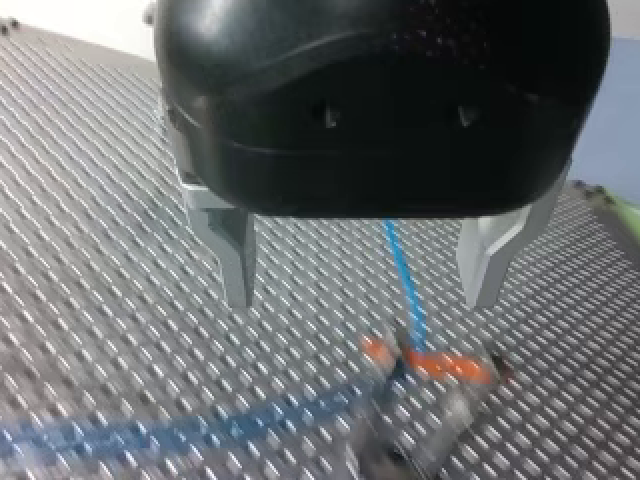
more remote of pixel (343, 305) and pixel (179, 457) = Pixel (343, 305)
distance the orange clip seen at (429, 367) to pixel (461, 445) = 0.065 meters
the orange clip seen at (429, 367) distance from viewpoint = 0.422 meters
